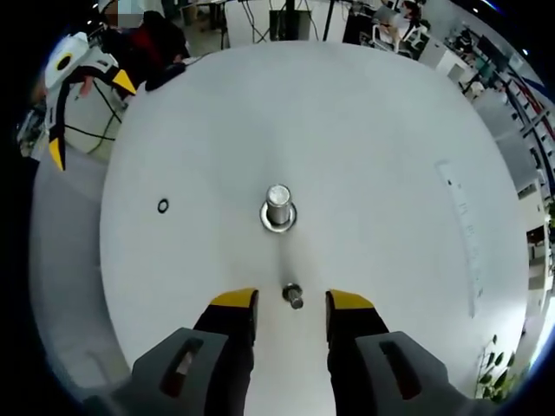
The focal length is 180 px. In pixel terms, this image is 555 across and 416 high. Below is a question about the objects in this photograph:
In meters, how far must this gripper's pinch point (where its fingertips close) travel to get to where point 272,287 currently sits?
0.052

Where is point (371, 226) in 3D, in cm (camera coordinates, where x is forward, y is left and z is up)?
(19.2, -10.0, -1.6)

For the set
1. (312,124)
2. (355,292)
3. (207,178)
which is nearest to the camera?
(355,292)

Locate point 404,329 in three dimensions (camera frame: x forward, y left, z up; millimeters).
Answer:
(155, -149, -144)

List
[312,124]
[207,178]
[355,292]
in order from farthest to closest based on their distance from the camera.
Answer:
[312,124] > [207,178] > [355,292]

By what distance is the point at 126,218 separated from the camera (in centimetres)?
18.9

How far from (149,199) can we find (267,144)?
0.569ft

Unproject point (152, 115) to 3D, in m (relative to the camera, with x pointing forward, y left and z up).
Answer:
(0.246, 0.247, 0.182)

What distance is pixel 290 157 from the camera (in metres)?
0.215

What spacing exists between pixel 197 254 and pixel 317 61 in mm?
422

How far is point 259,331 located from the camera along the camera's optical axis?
0.523 ft

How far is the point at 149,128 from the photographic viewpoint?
9.27 inches

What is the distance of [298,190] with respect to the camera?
0.666 ft

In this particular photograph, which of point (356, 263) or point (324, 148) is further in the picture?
point (324, 148)

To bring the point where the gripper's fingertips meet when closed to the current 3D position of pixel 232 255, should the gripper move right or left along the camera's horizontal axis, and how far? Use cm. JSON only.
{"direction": "left", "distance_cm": 5.6}

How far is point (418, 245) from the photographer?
18.6 centimetres

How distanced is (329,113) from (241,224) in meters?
0.201

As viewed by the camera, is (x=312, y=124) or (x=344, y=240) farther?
(x=312, y=124)

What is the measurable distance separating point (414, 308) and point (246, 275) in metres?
0.208

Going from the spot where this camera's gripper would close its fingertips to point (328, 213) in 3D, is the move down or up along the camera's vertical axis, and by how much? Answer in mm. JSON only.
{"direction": "up", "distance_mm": 60}

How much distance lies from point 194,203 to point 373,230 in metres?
0.207

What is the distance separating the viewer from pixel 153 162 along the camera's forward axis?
0.214 m

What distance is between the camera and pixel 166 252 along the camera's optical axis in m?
0.179

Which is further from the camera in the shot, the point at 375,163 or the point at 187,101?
the point at 187,101

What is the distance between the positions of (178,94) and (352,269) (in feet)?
1.346

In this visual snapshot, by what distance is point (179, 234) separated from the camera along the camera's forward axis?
18.6 cm

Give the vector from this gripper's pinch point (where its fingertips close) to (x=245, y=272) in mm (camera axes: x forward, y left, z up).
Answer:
(52, 42, 1)
